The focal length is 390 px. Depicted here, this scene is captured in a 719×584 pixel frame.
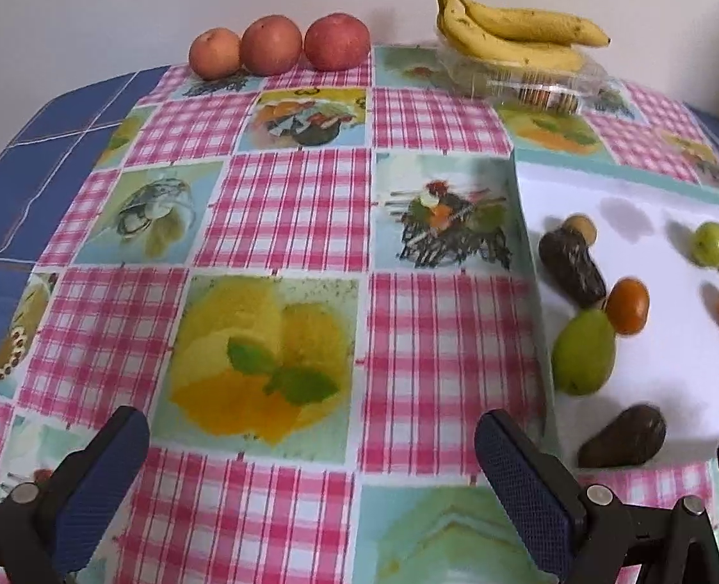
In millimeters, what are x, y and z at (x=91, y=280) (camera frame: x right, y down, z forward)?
(-204, -9, 251)

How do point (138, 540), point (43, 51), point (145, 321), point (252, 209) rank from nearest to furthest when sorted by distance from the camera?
point (138, 540) < point (145, 321) < point (252, 209) < point (43, 51)

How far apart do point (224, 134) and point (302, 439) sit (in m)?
0.28

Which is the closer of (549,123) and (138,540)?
(138,540)

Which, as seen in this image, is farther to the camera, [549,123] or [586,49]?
[586,49]

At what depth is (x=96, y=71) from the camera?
0.46 m

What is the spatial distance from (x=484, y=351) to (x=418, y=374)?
42mm

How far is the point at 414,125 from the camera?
0.33 m

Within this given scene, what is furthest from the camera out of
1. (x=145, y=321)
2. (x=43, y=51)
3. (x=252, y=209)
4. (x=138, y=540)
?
(x=43, y=51)

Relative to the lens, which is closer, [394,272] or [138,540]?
[138,540]

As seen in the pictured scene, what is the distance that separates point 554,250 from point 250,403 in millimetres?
200

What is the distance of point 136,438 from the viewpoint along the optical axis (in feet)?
0.28

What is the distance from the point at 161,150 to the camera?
332mm

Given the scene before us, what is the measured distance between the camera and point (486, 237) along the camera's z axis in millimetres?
266

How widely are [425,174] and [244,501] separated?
0.26 m

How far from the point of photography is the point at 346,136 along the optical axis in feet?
1.06

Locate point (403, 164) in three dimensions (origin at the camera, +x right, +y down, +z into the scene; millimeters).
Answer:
(37, -102, 303)

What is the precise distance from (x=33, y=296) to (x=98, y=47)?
45.4 cm

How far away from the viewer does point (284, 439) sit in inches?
7.63

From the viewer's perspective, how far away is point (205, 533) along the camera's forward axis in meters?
0.16

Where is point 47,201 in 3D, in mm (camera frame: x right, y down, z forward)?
(-327, -99, 312)

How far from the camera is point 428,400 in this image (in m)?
0.20

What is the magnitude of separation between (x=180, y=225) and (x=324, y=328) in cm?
14.7
